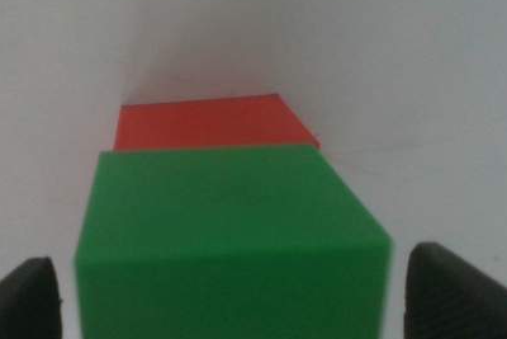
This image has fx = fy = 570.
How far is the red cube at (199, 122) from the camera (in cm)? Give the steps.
Actual size: about 5.0 cm
Endpoints: (118, 123), (300, 121)
Size in the image = sqrt((300 - 118)^2 + (123 - 121)^2) = 182 px
Depth = focal length * actual size / size in the image = 570 * 5.0 / 182 = 15.7 cm
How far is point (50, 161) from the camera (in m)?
0.17
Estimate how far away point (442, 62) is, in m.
0.18
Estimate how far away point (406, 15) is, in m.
0.17
